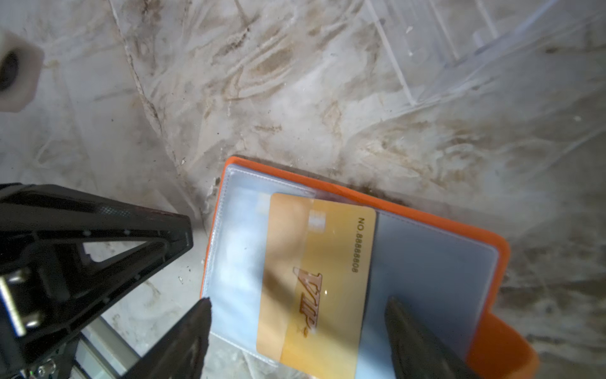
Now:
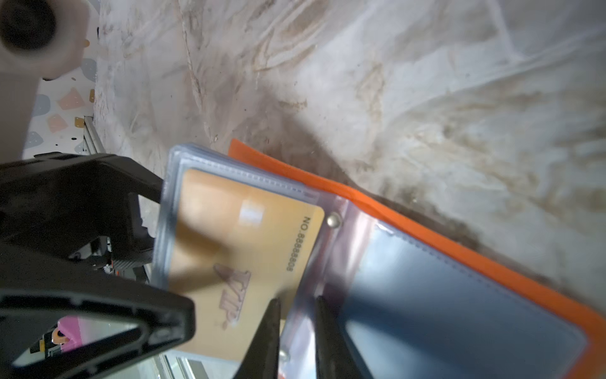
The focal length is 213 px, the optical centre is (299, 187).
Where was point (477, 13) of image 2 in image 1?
[390, 75]
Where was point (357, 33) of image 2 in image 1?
[317, 78]
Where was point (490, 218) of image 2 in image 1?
[414, 194]
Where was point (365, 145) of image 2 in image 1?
[332, 156]
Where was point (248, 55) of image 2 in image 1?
[216, 86]
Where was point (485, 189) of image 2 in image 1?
[409, 177]
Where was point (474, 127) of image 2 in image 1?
[398, 141]
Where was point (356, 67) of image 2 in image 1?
[320, 102]
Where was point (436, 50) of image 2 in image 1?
[371, 95]
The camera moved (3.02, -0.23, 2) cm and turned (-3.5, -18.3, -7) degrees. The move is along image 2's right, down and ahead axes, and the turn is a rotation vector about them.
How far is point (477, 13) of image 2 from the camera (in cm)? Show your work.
Same point in image 1: (390, 75)
Lens distortion: small, but non-square pixels can throw off triangulation
Depth ≈ 6.3 cm
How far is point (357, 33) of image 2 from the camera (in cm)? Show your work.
Same point in image 1: (317, 78)
Lens distortion: small, but non-square pixels can throw off triangulation
Depth ≈ 8.5 cm
